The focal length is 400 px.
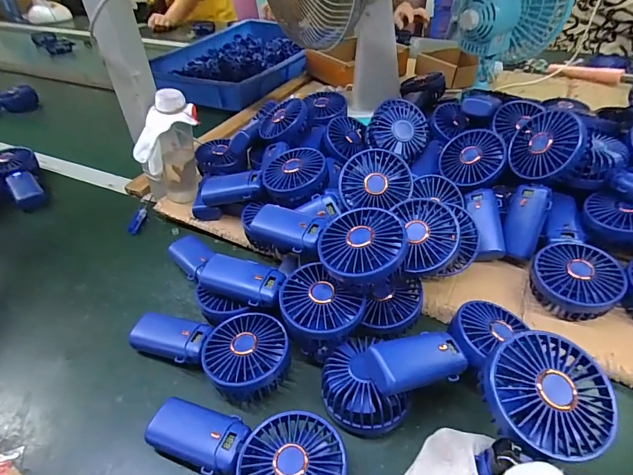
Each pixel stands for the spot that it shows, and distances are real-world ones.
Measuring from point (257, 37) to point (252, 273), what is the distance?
3.768 feet

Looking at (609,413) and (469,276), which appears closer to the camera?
(609,413)

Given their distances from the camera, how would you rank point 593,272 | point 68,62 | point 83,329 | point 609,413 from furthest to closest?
point 68,62 > point 83,329 > point 593,272 > point 609,413

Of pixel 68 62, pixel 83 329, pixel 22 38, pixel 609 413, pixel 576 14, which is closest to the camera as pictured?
pixel 609 413

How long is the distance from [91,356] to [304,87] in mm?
849

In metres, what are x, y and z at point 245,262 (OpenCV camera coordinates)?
(-0.081, 0.029, 0.454)

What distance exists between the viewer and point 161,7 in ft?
5.818

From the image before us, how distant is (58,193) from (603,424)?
833mm

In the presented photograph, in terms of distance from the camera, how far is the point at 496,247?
0.492m

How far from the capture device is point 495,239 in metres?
0.498

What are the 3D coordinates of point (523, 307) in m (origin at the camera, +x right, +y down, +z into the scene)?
(0.239, 0.081, 0.460)

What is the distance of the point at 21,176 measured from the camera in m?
0.718

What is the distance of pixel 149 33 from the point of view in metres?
1.609

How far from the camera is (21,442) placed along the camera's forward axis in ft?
1.245

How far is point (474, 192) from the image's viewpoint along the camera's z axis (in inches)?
20.88

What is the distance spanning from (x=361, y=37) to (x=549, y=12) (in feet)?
1.126

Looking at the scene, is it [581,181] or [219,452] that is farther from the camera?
[581,181]

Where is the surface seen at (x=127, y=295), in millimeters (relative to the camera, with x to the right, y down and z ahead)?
(-245, 75, 516)

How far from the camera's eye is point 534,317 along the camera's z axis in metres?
0.449

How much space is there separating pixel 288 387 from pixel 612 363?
330mm

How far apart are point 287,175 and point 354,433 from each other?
32.2cm

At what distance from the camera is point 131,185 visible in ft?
2.338

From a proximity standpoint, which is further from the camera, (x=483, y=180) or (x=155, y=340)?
(x=483, y=180)
